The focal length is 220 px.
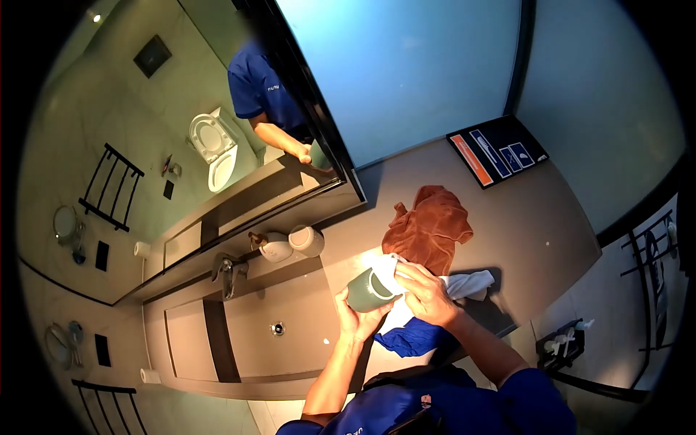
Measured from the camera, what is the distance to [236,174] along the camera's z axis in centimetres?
167.8

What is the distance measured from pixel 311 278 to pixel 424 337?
0.45 m

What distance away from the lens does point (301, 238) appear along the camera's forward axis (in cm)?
59.5

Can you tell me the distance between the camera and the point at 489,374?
30.2 cm

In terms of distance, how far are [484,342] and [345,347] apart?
0.911ft

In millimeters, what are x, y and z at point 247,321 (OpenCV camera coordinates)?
(-440, 415, 762)

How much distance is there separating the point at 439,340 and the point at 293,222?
528 mm

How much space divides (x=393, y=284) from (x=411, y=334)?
0.681 ft

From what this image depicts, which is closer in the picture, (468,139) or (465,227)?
(465,227)

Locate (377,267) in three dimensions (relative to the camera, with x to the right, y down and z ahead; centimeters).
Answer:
(4.1, 8.8, 40.5)

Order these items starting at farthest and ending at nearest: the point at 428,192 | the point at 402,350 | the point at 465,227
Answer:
the point at 428,192 → the point at 465,227 → the point at 402,350

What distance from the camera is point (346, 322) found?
414 millimetres

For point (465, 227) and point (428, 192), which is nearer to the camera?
point (465, 227)

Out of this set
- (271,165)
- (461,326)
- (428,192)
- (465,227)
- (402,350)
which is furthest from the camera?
(271,165)

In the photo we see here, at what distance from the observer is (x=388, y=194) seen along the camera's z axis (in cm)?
68.2

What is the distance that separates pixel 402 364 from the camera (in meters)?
0.48

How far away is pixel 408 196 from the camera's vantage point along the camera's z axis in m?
0.66

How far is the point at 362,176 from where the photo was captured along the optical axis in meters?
0.73

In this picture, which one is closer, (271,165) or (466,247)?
(466,247)

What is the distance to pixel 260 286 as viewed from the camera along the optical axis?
0.81 m

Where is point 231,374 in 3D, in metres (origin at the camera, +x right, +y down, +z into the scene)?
(-0.493, 0.615, 0.625)

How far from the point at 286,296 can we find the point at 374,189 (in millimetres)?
500

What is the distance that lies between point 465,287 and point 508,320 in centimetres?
25.3
